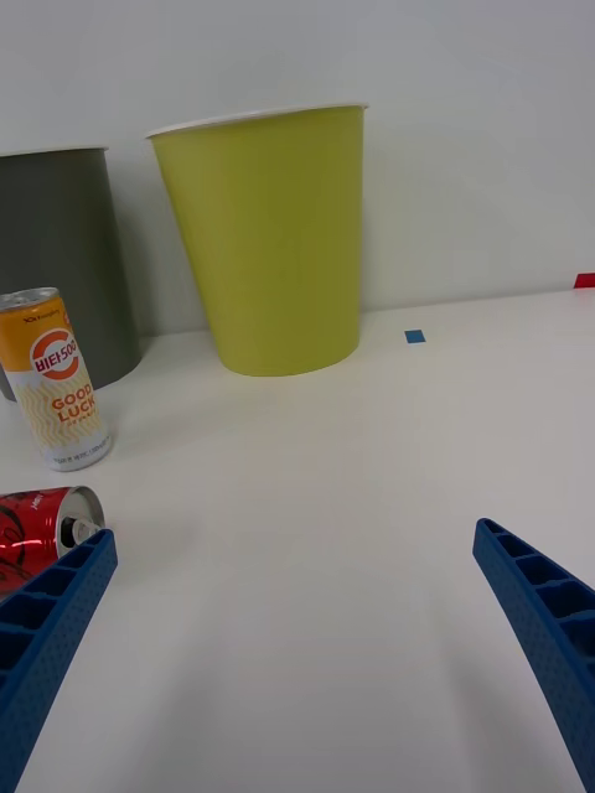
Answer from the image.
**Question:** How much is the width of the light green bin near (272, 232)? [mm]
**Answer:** Roughly 170 mm.

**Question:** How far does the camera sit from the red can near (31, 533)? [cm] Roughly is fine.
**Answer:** Roughly 25 cm.

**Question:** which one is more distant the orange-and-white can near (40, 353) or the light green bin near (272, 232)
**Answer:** The light green bin.

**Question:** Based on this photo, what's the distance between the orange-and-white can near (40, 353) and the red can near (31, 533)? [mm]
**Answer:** Roughly 140 mm.

